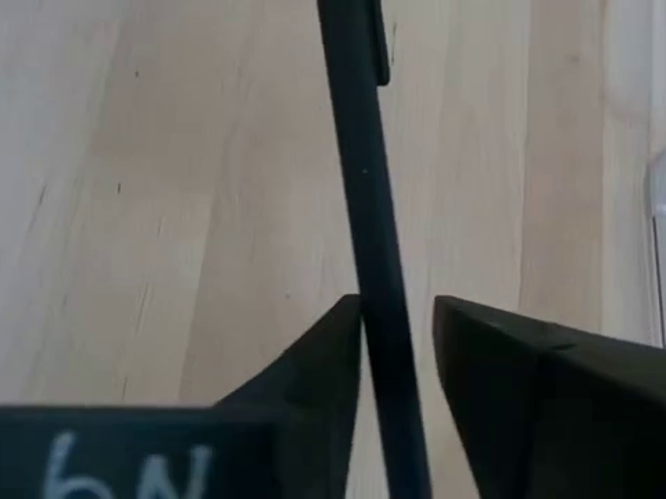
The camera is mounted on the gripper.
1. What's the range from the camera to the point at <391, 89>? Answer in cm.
20.7 cm
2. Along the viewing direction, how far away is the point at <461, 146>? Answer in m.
0.211 m
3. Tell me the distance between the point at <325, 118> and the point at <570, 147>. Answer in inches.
5.1 in
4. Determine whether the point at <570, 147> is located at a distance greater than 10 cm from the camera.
yes
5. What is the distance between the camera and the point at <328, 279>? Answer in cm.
18.5 cm
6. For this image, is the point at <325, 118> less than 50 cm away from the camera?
yes
